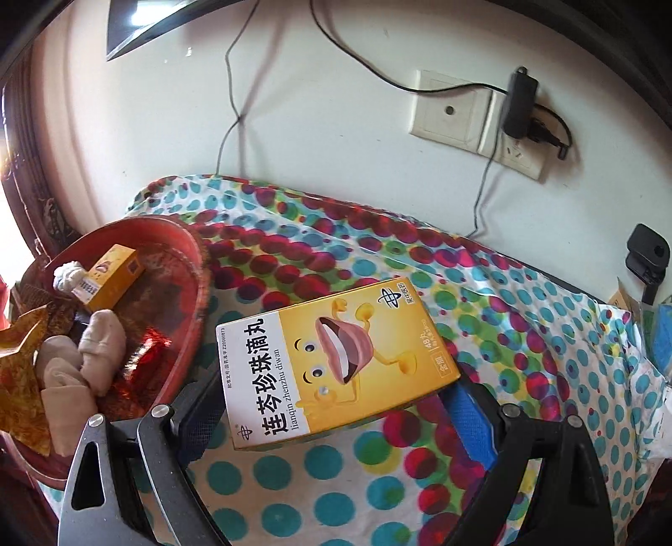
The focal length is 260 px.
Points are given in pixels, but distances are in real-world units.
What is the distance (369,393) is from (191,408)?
61 mm

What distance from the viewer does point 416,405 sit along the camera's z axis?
169mm

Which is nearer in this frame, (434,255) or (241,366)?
(241,366)

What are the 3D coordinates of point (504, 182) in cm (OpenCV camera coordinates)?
(20.9, -12.7, 25.2)

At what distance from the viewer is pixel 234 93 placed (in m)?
0.293

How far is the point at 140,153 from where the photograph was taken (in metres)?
0.441

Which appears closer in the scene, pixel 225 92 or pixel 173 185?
pixel 225 92

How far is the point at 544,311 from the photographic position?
0.236m

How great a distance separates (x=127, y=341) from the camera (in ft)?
0.593

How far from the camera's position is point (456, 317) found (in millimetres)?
227

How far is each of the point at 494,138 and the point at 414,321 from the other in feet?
0.863

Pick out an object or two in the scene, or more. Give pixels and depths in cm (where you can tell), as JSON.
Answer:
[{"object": "dotted cloth", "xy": [378, 483], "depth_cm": 12.9}, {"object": "yellow medicine box", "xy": [336, 361], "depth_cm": 8.8}, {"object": "red basin", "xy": [198, 269]}]

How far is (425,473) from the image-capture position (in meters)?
0.133

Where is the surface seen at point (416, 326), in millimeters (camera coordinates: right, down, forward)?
(32, 16, 97)

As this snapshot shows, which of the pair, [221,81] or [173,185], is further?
[173,185]

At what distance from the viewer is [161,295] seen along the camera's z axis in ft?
0.727

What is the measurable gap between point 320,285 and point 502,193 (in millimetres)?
253

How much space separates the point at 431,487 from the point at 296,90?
1.421 feet
